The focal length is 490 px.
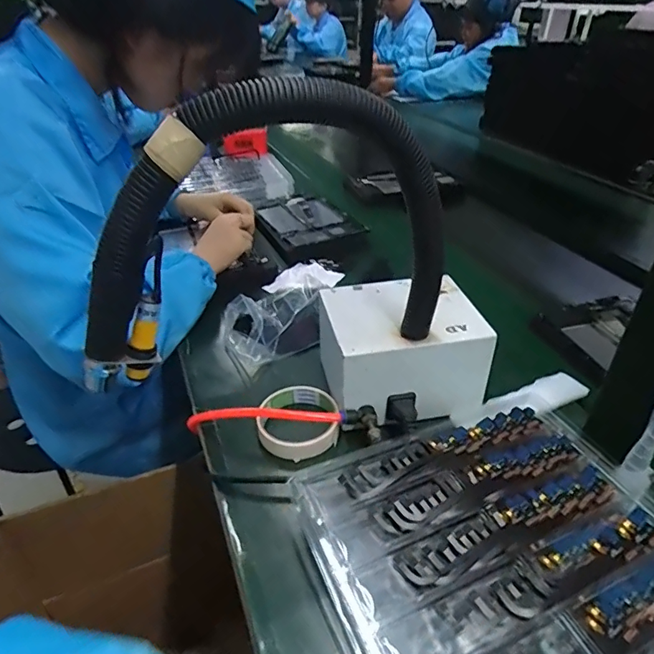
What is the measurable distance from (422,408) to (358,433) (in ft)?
0.239

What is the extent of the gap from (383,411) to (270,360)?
0.175 m

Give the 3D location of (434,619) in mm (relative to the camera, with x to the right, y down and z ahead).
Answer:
(73, 199, 332)

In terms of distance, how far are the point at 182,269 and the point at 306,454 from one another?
324mm

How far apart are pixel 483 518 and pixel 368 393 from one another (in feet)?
0.518

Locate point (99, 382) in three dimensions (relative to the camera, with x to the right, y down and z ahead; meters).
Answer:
(-0.171, 0.042, 0.368)

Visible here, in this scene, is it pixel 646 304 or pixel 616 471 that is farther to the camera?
pixel 616 471

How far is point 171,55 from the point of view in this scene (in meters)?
0.633

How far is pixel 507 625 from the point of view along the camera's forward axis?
12.92 inches

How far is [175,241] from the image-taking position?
0.931 meters

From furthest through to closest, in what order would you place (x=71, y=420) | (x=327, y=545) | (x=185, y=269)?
(x=71, y=420) → (x=185, y=269) → (x=327, y=545)

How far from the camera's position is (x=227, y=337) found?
2.171 ft

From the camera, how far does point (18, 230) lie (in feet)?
1.840

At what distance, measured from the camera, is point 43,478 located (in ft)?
2.896

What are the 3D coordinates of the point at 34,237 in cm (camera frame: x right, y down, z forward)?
(-33.3, -10.2, 55.6)

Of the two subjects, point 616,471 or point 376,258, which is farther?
point 376,258

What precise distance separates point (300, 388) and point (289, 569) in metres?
0.201

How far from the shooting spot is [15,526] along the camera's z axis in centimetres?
63.8

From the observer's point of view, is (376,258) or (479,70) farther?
(479,70)

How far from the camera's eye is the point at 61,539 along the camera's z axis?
0.658 meters

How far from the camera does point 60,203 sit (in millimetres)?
585

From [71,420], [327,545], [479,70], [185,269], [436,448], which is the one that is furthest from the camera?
[479,70]

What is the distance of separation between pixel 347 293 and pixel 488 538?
285 millimetres
